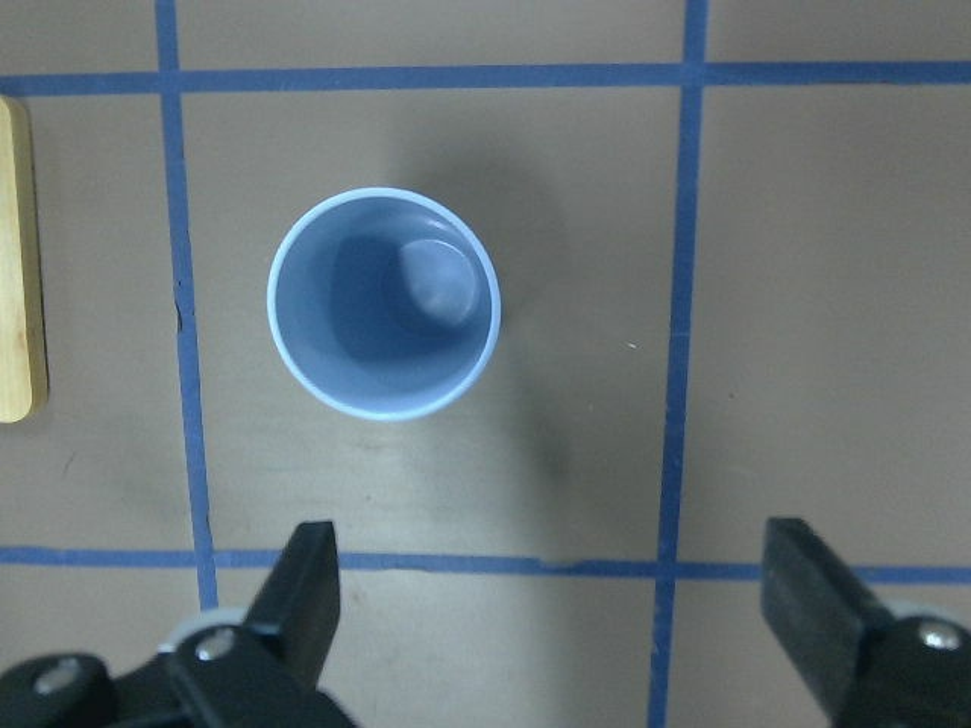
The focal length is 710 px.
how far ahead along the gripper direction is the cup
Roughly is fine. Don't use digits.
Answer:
One hundred ninety millimetres
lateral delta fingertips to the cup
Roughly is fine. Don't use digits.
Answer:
Left seventy-one millimetres
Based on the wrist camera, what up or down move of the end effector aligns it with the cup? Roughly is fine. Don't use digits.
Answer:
Up thirty-four millimetres
